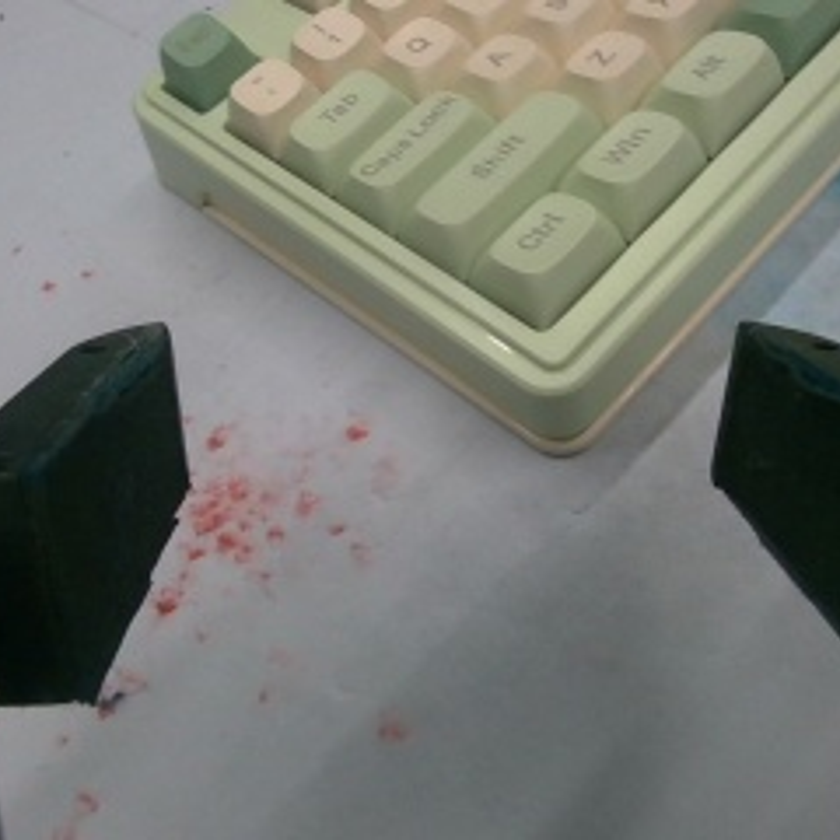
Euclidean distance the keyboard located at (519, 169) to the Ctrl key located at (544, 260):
2.2 cm
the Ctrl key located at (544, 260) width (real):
2.2 cm
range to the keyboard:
13.7 cm
